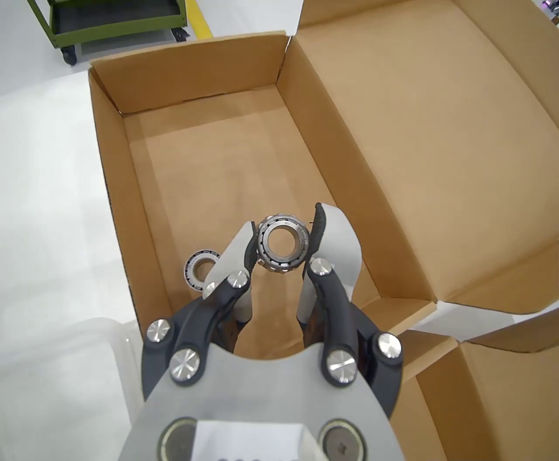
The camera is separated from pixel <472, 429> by 6 inches.
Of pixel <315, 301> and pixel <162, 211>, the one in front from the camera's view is pixel <315, 301>.
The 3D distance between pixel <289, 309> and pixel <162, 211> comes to 6 inches.
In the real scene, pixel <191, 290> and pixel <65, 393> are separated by 5 inches, point to point.
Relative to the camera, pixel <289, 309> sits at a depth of 8 inches.
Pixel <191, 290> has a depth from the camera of 8 inches.
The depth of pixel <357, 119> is 8 inches.
